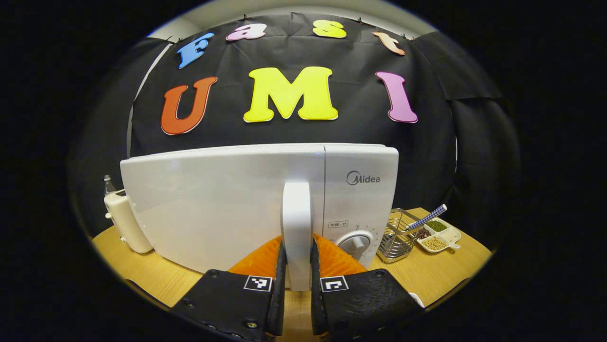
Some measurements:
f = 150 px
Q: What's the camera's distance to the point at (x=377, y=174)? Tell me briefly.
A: Looks like 12.1 centimeters.
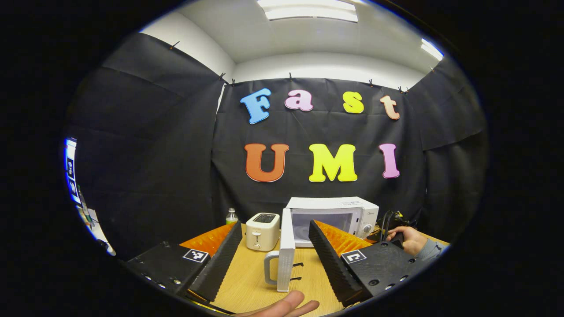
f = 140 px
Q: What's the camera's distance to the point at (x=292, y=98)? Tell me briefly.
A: Looks like 97.4 centimeters.
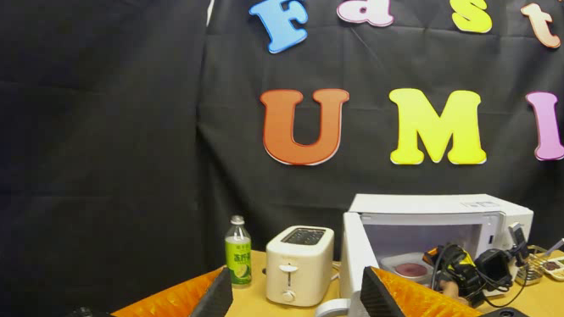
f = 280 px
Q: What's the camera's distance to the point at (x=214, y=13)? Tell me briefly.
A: Looks like 101.4 centimeters.
